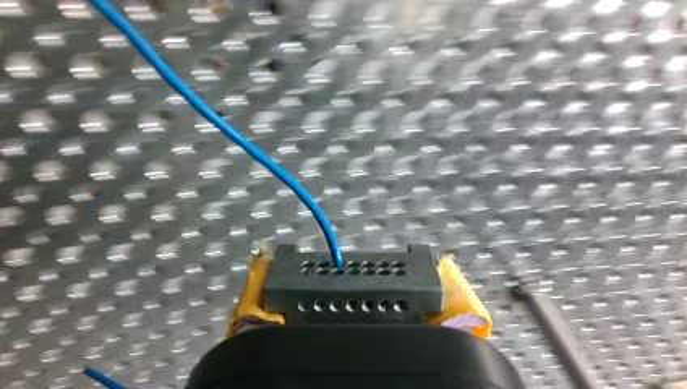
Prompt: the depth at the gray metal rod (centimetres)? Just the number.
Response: 23.3

